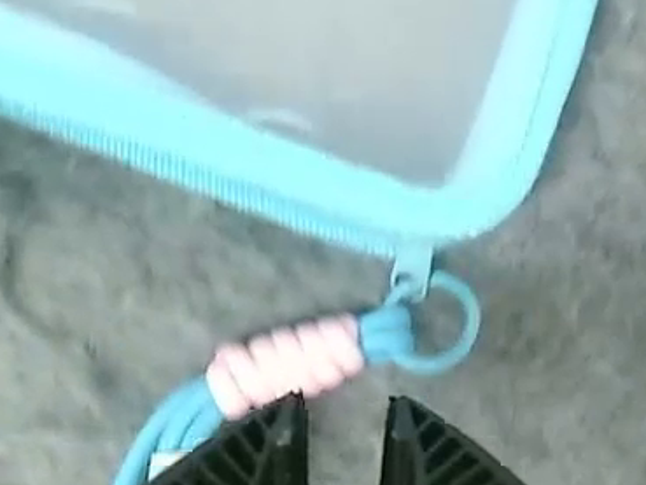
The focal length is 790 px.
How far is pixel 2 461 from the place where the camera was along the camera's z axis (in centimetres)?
18.4

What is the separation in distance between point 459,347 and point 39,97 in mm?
103

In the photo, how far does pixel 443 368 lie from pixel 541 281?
0.031 meters

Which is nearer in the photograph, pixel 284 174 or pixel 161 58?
pixel 284 174

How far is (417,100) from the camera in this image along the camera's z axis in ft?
0.600

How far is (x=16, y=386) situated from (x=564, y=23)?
14.4 centimetres

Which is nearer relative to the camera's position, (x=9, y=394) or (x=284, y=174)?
(x=284, y=174)

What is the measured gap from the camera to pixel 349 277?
182mm

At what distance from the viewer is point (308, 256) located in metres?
0.183

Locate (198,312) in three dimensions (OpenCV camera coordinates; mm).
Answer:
(-29, 16, 183)

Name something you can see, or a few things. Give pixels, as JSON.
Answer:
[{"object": "pink-wrapped blue cord", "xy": [289, 359]}]

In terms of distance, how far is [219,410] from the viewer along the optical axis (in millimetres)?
172

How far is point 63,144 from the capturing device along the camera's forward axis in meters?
0.186

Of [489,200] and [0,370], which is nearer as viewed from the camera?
[489,200]

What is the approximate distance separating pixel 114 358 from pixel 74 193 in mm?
39

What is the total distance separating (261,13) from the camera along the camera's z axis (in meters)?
0.185

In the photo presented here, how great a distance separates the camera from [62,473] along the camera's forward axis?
0.183m

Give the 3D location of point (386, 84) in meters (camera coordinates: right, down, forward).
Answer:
(0.015, -0.036, 0.183)
